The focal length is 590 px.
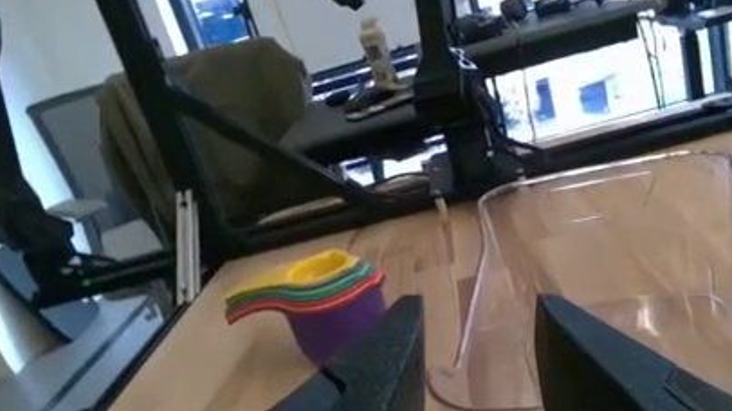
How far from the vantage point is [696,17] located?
2.292 meters

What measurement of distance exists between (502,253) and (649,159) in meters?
0.262

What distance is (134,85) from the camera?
75.0cm

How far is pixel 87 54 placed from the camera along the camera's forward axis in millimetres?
3533

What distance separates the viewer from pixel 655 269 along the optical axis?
455mm

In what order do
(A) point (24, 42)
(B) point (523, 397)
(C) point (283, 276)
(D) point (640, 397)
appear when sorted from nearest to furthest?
(D) point (640, 397) → (B) point (523, 397) → (C) point (283, 276) → (A) point (24, 42)

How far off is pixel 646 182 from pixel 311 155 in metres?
0.681

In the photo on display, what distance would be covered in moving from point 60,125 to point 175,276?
160.0 cm

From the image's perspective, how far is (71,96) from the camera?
2.174m

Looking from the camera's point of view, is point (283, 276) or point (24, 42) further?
point (24, 42)

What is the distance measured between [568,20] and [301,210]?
65.5 cm

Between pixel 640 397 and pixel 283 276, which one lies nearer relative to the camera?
pixel 640 397

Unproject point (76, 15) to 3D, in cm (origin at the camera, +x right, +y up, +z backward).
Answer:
(-160.0, 106.1, -347.0)

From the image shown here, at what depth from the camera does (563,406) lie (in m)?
0.086

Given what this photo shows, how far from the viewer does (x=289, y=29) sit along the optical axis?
11.153ft

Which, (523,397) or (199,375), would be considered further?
(199,375)

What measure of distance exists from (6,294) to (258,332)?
311.1 centimetres

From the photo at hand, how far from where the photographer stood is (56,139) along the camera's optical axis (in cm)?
214.8

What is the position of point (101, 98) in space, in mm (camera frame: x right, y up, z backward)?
(-641, 262, -1517)

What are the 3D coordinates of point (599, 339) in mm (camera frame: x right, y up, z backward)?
(34, -19, -81)

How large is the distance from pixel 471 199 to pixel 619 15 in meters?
0.589

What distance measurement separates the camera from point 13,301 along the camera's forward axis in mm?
3180

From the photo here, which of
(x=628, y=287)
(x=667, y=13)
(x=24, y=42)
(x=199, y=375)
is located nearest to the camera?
(x=628, y=287)
